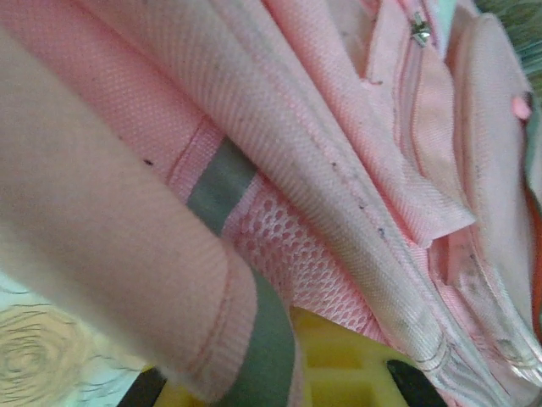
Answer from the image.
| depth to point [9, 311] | 11.6 cm. |
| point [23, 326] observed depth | 11.8 cm. |
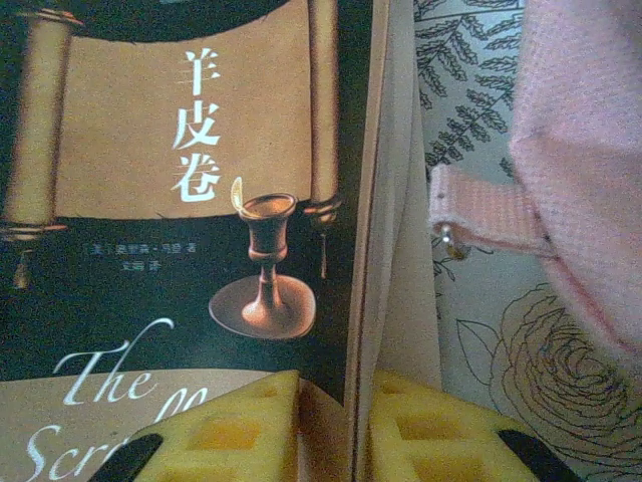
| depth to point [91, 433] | 11.4 cm. |
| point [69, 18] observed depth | 12.1 cm. |
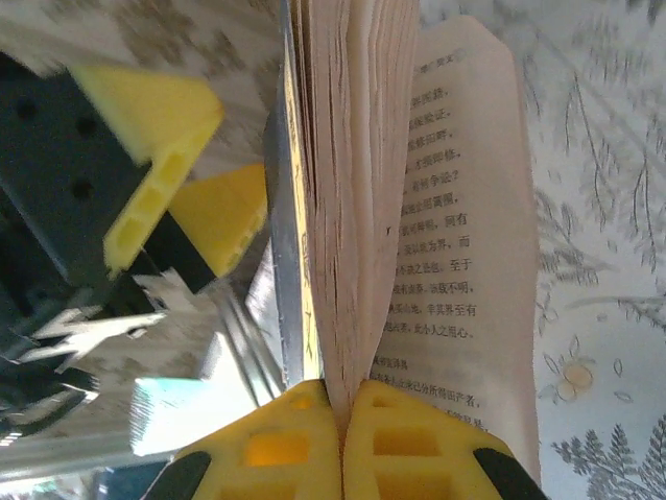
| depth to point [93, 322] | 13.1 cm. |
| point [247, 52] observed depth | 42.1 cm. |
